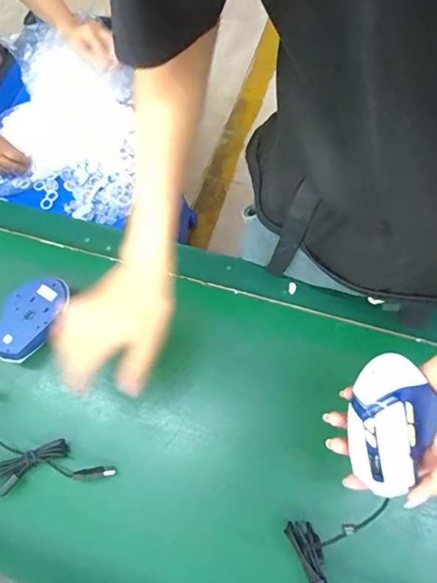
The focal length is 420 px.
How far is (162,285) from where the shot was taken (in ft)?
1.399

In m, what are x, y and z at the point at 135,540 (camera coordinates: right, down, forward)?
(-0.093, 0.279, 0.482)

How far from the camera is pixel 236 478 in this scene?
1.677ft

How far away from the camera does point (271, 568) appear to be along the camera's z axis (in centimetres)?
46.0

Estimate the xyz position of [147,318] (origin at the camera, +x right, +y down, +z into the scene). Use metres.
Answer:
(-0.072, 0.027, 0.428)

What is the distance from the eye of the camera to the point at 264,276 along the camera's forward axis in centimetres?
59.2

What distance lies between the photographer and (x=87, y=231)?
646 mm

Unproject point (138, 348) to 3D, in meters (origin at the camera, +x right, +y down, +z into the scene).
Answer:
(-0.081, 0.058, 0.427)

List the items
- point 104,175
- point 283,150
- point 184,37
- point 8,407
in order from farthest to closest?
1. point 104,175
2. point 8,407
3. point 283,150
4. point 184,37

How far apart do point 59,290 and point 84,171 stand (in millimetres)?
436

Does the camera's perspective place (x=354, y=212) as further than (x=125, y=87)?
No

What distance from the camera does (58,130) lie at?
92.7cm

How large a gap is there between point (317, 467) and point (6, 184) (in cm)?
82.5

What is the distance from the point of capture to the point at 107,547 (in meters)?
0.478

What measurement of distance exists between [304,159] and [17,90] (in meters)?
0.892

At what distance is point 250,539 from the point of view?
47.7 cm

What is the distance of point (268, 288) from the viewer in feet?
1.924

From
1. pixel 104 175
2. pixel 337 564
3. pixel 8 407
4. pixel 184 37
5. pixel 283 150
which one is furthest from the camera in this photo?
pixel 104 175

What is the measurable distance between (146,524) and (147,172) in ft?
1.289

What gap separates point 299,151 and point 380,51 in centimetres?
15.0

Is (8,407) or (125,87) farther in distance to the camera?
(125,87)

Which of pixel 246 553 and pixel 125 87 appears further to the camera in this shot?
pixel 125 87

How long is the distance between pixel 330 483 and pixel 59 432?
330 millimetres
